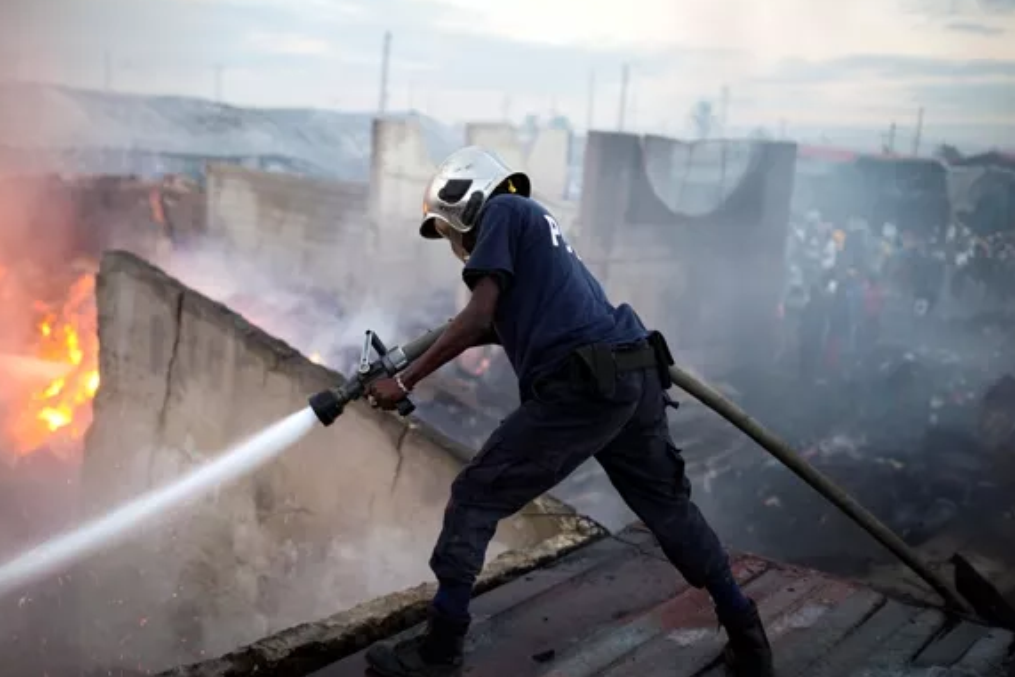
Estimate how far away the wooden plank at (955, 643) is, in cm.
361.9
